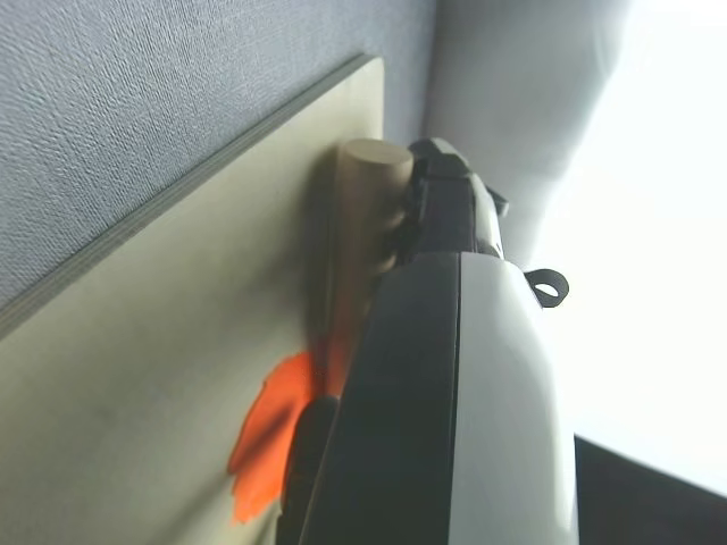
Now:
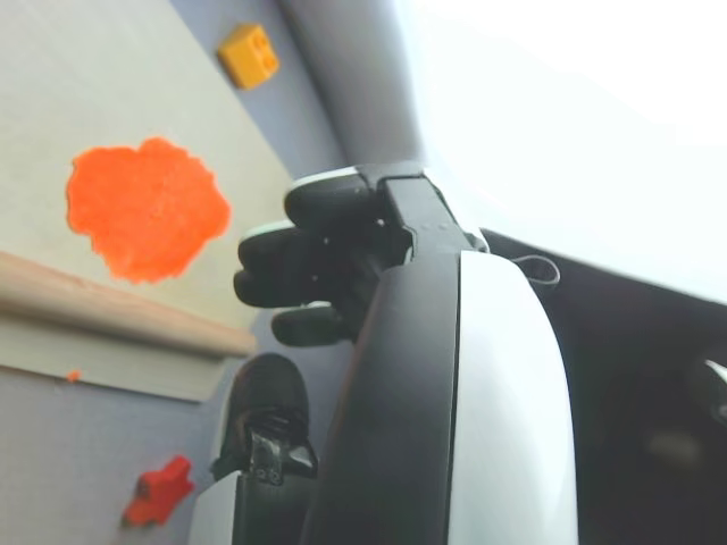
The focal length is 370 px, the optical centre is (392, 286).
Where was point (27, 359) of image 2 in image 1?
out of view
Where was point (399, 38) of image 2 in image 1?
[526, 252]
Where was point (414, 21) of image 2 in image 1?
[549, 245]
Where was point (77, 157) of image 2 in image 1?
[268, 375]
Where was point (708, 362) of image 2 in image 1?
out of view
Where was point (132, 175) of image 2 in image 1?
[294, 384]
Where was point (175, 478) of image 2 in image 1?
out of view
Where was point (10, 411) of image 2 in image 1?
out of view
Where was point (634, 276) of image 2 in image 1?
[648, 464]
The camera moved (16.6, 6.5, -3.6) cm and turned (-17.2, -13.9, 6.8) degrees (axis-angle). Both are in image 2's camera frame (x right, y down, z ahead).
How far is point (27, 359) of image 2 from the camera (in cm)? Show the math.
Same point in image 1: out of view, so can't triangulate
Depth ≈ 20.6 cm
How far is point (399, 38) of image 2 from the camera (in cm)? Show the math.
Same point in image 1: (526, 252)
Lens distortion: small
With the camera's turn undone = (526, 252) rotated by (17.2, 13.9, -6.8) degrees = (645, 93)
Parallax in x = 645 - 399 = 246 px
Pixels from centre = 645 - 392 = 253 px
Depth = (focal length × move right - pixels from centre × move ahead) / parallax = (370 × 16.6 - 253 × (-3.6)) / 246 = (6142 - (-910.8)) / 246 = 7052.8 / 246 = 28.7 cm
